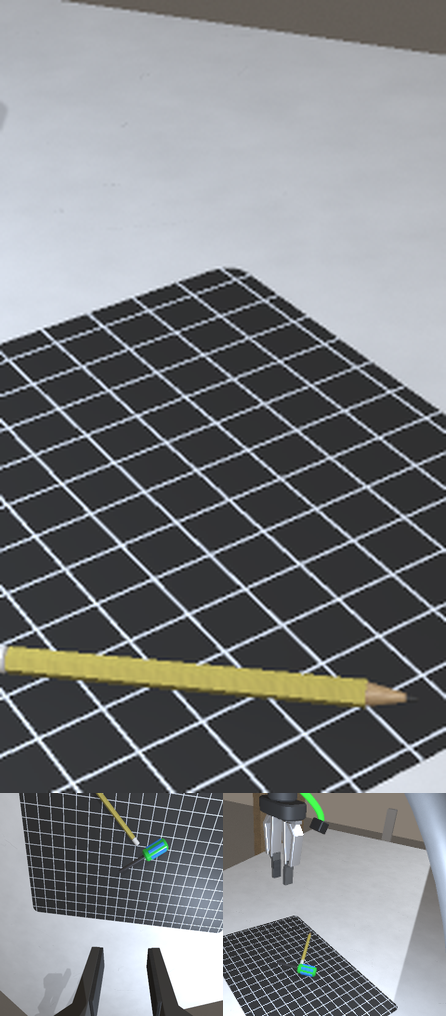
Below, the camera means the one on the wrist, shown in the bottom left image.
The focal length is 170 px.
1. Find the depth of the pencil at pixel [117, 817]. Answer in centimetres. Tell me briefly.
The pencil at pixel [117, 817] lies at roughly 28.5cm from the camera.
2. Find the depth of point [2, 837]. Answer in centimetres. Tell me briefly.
Point [2, 837] lies at roughly 32.8cm from the camera.
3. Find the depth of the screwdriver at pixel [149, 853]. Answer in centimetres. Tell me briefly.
The screwdriver at pixel [149, 853] lies at roughly 29.0cm from the camera.
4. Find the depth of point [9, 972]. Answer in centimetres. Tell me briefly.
Point [9, 972] lies at roughly 48.9cm from the camera.
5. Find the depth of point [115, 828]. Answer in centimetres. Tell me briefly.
Point [115, 828] lies at roughly 30.1cm from the camera.
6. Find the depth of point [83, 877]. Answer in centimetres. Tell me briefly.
Point [83, 877] lies at roughly 34.7cm from the camera.
